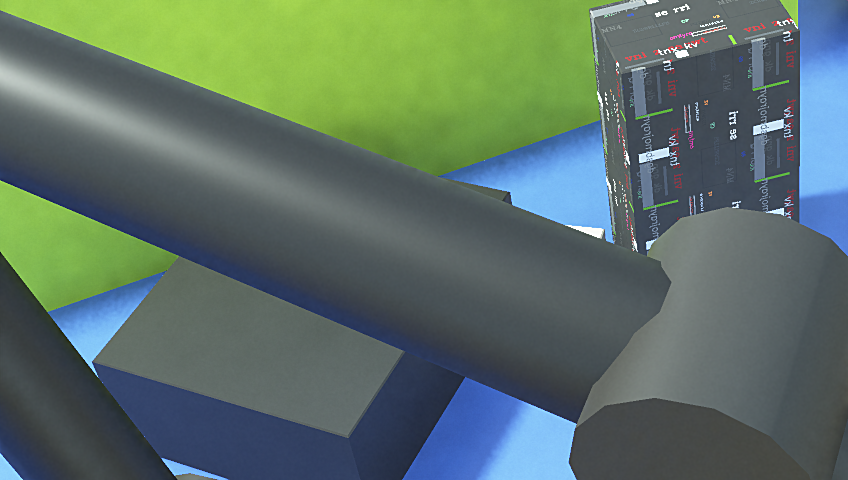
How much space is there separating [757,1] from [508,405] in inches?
9.77

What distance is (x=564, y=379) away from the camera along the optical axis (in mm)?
402

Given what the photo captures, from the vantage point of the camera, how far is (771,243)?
0.40 m

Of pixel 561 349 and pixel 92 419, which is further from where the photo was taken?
pixel 92 419

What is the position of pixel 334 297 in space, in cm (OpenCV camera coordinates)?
(-2.4, 1.5, 42.5)

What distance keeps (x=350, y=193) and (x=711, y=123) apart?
1.402 ft

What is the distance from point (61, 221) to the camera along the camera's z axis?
36.65 inches

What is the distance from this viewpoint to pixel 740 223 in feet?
1.34

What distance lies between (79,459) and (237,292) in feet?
0.79

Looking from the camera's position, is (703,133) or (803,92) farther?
(803,92)

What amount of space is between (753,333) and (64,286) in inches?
25.62

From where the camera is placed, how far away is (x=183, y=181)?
43.5cm

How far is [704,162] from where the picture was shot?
0.83 metres

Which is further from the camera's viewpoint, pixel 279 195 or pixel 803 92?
pixel 803 92

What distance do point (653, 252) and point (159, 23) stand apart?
50.8cm

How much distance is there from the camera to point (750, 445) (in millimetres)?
368

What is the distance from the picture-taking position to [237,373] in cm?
80.4

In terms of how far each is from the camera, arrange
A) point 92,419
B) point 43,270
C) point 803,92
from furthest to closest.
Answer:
1. point 803,92
2. point 43,270
3. point 92,419

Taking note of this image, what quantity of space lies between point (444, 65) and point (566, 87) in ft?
0.29

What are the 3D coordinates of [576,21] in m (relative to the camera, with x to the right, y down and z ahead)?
(0.093, -0.133, 0.967)

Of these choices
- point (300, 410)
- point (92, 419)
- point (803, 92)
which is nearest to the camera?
point (92, 419)

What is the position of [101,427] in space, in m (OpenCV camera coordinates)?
(-0.126, 0.073, 0.622)

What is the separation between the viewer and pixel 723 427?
1.205ft
